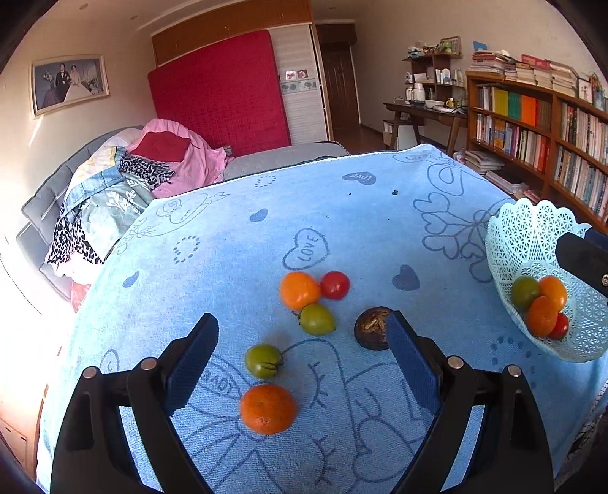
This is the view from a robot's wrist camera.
Question: which of the point at (342,418) and the point at (266,288) does the camera see from farther away
a) the point at (342,418) b) the point at (266,288)
Answer: b

Question: Please report the distance between the lens and the point at (474,94).
a) 108.2 cm b) 421.1 cm c) 213.4 cm d) 54.8 cm
Answer: a

Question: How far away from the viewer does the point at (210,93) sit?
a) 444.7 cm b) 237.7 cm c) 1557.2 cm d) 832.2 cm
Answer: b

Question: Tell me how far into the scene the point at (370,220) sits, measured from the camera.
a) 32.2 cm b) 56.5 cm c) 18.3 cm
Answer: a

Question: What's the as-the-crow-flies distance from the point at (474,94) to the point at (266,288)?
a) 197.6 cm b) 310.2 cm
Answer: a

Question: quick q: the point at (250,150) under 400 cm from the cam?
a) No b) Yes
Answer: b

Question: How far from the camera would you say the point at (422,204) is?
a) 7.4 cm b) 3.5 cm c) 15.7 cm d) 33.2 cm
Answer: d

Question: Calculate the distance from the point at (250,150) to the point at (342,418).
a) 599.2 cm b) 313.6 cm c) 164.1 cm
Answer: b

